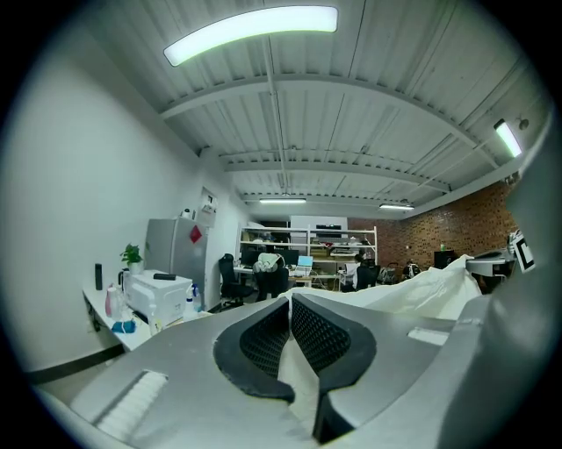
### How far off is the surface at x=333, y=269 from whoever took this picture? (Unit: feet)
11.8 feet.

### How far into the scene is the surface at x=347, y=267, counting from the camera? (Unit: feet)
9.3 feet.

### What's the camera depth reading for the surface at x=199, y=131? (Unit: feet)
4.9 feet.

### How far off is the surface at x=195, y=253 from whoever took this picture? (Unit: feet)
4.1 feet.

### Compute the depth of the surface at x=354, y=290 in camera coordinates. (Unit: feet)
7.6 feet.

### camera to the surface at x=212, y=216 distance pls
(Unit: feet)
6.8 feet.

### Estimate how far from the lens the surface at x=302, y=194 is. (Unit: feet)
12.1 feet.

